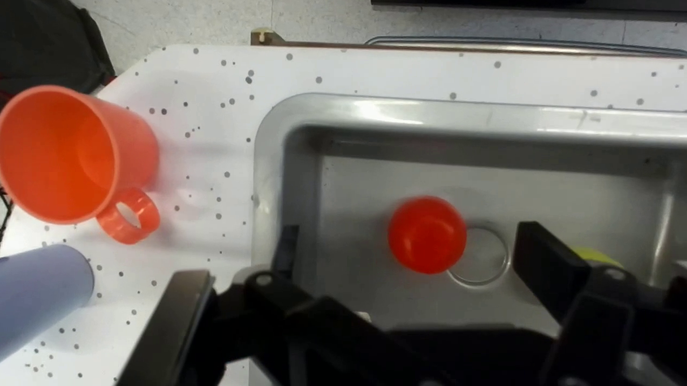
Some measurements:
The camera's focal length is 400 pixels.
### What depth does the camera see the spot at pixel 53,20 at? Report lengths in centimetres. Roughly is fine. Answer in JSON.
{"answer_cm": 67}

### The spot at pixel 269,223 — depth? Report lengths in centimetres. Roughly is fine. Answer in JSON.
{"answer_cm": 20}

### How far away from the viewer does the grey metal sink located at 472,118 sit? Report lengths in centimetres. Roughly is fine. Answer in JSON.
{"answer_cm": 18}

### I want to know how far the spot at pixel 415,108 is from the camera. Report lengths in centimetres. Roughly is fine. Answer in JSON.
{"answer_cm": 18}

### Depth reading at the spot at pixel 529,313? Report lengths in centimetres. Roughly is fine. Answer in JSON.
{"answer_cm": 24}

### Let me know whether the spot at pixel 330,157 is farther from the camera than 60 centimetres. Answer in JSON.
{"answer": false}

